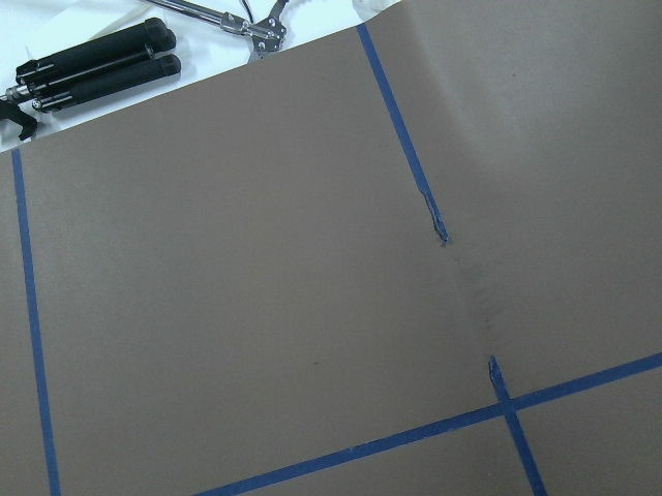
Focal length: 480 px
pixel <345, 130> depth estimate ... 0.483 meters.
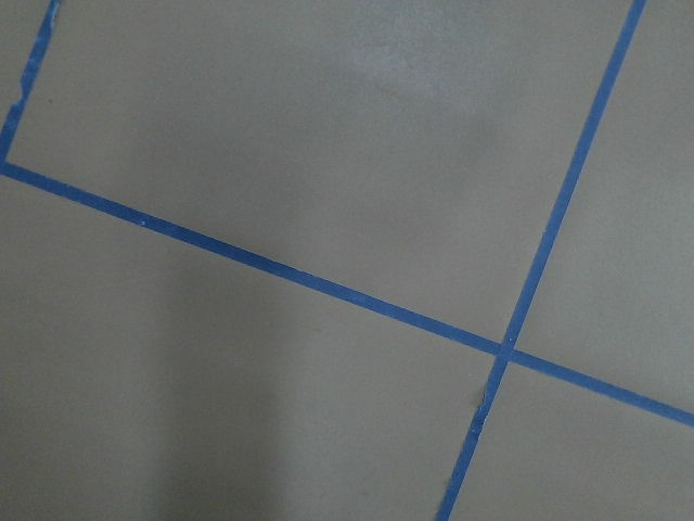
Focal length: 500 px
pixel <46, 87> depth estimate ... 0.361 meters.
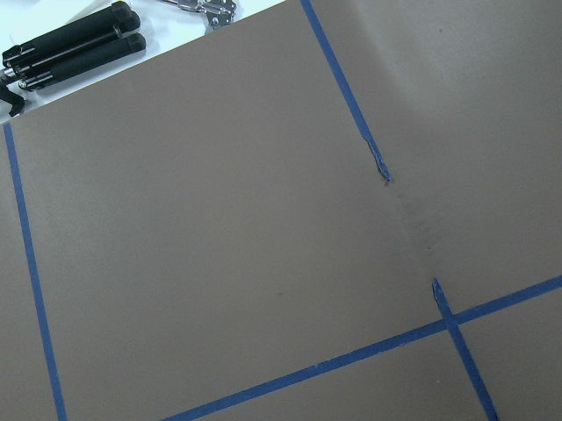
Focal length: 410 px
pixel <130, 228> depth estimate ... 0.462 meters.
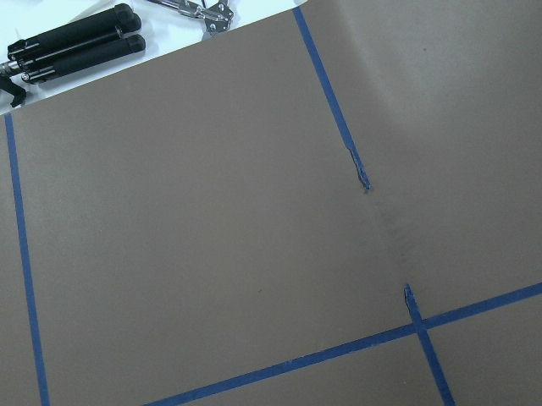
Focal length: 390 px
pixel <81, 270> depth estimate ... 0.460 meters.
